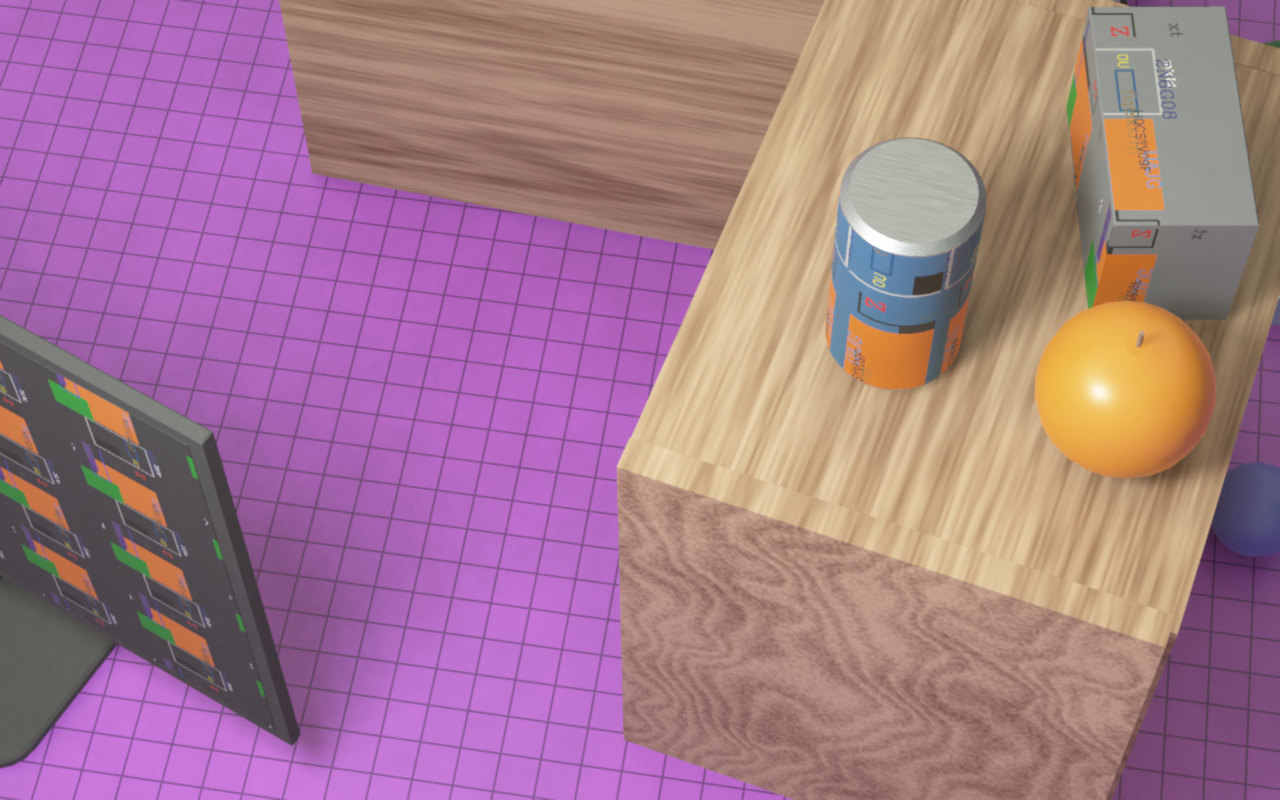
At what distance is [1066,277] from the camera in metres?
1.268

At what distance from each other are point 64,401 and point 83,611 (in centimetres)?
27.5

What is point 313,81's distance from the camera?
1.605 meters

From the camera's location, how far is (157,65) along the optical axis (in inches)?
68.72

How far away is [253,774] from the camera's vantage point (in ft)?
4.835

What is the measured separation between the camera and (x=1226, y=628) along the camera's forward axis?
4.986 ft

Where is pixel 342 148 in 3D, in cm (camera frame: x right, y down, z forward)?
(-19.4, -16.4, 166.1)

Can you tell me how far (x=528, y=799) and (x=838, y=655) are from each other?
26.0cm

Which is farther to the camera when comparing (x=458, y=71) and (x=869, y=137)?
(x=458, y=71)

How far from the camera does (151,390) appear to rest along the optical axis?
63.37 inches

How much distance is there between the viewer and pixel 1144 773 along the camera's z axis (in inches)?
57.94

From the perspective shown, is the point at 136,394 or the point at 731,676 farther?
the point at 731,676

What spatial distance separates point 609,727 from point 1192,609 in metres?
0.357

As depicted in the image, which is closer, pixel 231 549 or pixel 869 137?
pixel 231 549

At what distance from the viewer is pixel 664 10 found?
1.468 metres

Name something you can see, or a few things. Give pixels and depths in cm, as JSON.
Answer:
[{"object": "box", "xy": [1161, 160], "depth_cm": 120.3}, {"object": "ball", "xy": [1249, 510], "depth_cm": 150.3}]

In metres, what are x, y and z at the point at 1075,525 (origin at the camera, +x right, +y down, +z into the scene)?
(0.204, 0.059, 1.195)

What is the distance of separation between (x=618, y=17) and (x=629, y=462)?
369 mm
